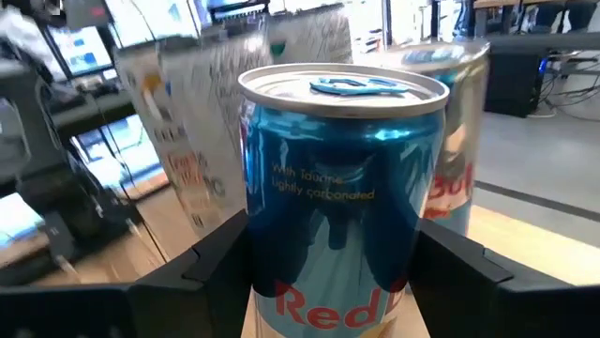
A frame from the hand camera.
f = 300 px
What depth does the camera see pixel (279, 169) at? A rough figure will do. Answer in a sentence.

The depth is 7 cm.

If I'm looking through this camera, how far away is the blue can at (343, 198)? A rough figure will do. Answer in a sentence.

The camera is 7 cm from the blue can at (343, 198).

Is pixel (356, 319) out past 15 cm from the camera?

no

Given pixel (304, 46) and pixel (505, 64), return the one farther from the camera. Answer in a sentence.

Pixel (505, 64) lies farther out.

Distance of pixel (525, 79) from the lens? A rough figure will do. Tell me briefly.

About 221 cm.

